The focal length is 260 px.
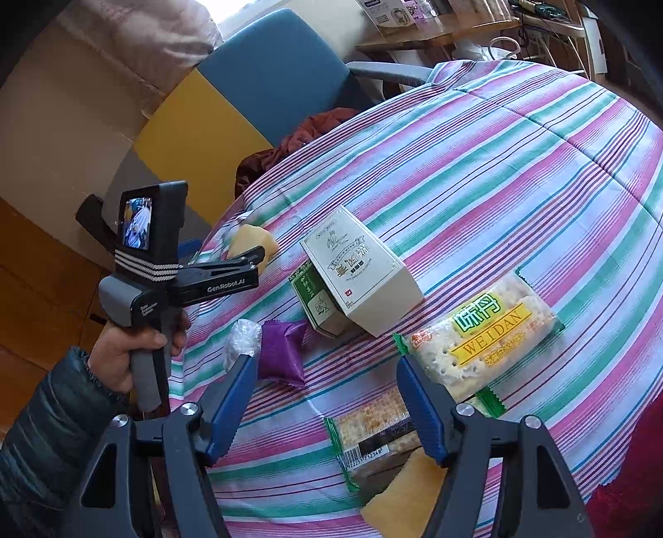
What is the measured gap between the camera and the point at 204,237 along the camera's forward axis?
3.045ft

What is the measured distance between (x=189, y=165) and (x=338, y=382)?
0.883 metres

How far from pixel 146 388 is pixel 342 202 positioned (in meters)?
0.293

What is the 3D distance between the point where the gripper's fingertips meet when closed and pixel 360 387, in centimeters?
7.7

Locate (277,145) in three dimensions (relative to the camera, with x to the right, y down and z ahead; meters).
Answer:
(-0.162, -0.485, 0.750)

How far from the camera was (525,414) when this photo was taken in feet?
0.361

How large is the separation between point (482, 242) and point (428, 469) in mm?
173

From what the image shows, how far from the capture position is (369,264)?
0.173 meters

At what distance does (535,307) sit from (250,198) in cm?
40.5

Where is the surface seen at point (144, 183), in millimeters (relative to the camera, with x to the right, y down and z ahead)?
(-695, -404, 731)

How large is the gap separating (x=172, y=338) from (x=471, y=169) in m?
0.339

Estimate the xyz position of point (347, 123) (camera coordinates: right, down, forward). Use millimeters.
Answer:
(35, -274, 355)

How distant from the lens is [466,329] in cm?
13.1

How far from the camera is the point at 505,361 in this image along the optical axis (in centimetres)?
11.2

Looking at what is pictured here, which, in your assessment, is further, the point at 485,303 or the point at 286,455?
the point at 286,455

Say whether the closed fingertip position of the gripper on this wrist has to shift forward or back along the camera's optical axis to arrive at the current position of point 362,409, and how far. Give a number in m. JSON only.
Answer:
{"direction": "forward", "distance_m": 0.028}

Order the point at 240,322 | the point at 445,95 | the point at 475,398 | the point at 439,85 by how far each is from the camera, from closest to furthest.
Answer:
the point at 475,398 < the point at 240,322 < the point at 445,95 < the point at 439,85

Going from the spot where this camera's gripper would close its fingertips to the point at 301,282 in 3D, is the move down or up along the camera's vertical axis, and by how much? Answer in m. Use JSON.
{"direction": "up", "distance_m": 0.042}

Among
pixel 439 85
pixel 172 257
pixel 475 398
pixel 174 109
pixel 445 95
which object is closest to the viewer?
pixel 475 398

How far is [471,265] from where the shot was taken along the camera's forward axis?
0.179 metres

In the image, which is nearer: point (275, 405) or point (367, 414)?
point (367, 414)

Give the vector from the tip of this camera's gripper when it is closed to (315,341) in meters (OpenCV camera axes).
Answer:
(-0.011, 0.012, 0.103)

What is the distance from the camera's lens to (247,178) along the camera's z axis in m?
0.560

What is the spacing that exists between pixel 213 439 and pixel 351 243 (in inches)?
6.30

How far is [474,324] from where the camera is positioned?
13.0cm

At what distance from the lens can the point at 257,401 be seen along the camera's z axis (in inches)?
9.30

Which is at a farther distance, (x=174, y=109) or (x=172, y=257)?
(x=174, y=109)
